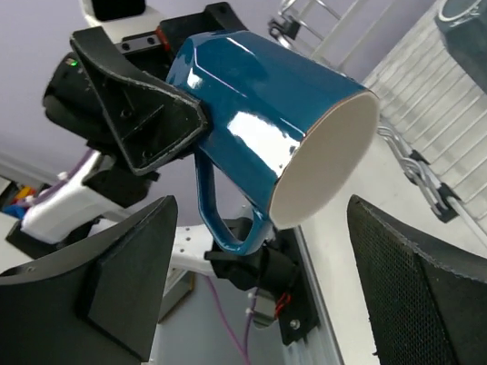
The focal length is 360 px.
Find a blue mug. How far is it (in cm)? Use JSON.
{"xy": [293, 128], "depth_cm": 15.0}
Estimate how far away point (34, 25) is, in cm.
59.7
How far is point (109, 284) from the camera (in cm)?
8.7
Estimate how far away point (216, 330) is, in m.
0.687
